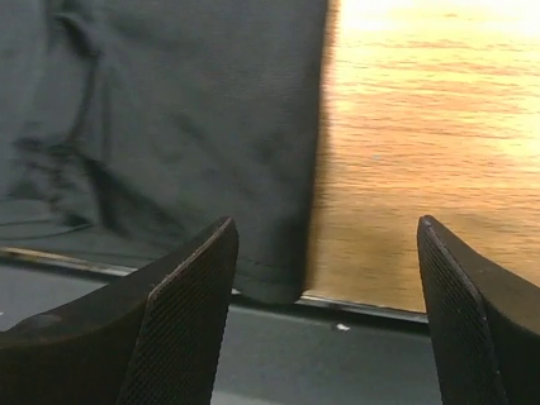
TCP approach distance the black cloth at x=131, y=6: 73 millimetres
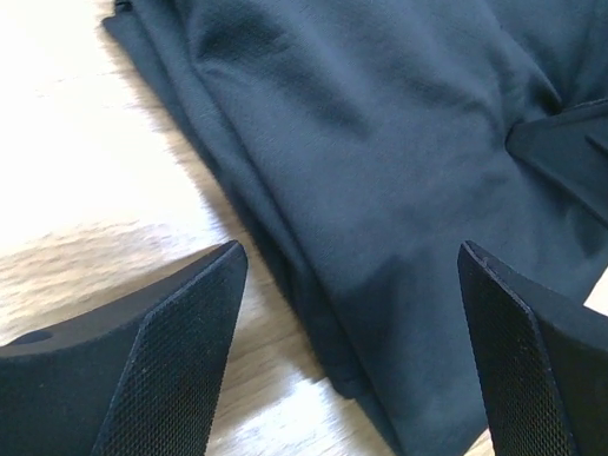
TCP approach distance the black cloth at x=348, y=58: 56 millimetres
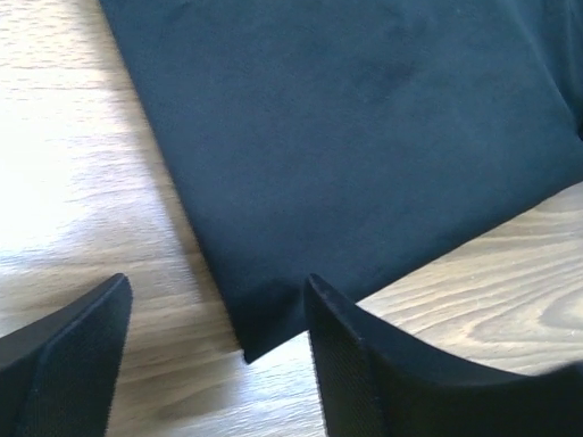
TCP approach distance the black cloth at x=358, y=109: 73 millimetres
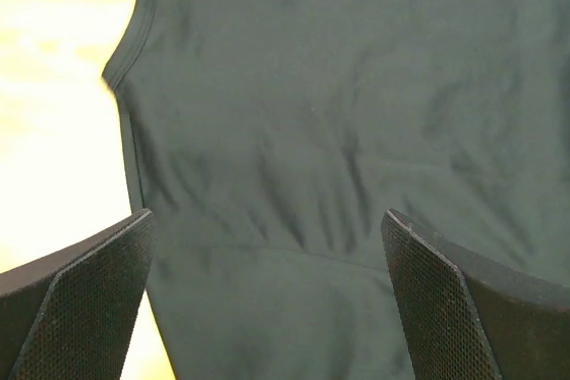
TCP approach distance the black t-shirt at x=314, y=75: 171 millimetres
